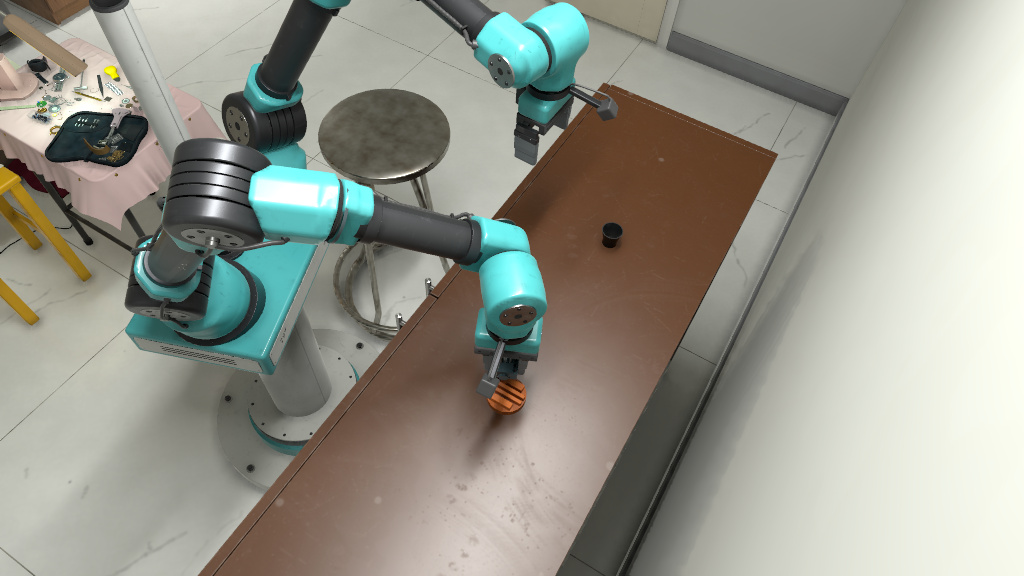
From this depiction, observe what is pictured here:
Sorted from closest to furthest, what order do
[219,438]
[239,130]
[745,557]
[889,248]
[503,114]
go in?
[745,557] → [889,248] → [239,130] → [219,438] → [503,114]

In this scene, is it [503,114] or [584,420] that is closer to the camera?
[584,420]

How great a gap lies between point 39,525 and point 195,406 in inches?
19.49

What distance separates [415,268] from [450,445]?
57.88 inches

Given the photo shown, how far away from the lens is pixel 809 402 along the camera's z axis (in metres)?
0.730

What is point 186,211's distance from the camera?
0.738m

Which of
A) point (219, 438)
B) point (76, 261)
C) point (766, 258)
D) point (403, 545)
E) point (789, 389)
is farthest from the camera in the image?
point (766, 258)

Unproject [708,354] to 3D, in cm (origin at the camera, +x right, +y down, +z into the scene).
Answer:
(67.1, 22.7, 233.0)

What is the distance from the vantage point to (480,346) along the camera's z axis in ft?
3.278

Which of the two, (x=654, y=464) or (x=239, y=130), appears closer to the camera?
(x=239, y=130)

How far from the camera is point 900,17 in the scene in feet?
8.094

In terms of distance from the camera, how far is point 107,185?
70.88 inches

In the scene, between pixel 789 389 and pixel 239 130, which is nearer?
pixel 789 389

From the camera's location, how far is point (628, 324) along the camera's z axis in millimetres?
1196

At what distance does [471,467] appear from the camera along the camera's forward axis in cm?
103.5

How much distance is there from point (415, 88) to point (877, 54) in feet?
6.210

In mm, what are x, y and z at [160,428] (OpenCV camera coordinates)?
(-1070, 428, 2077)

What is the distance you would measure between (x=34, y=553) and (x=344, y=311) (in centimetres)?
108.5

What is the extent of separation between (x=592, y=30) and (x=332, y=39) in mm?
1244

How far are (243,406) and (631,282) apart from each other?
1.384 metres

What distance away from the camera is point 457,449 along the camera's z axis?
1050 mm

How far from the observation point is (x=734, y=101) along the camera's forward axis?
3.088m

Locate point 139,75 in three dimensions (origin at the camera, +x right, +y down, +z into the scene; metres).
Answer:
(-0.581, -0.331, 1.064)
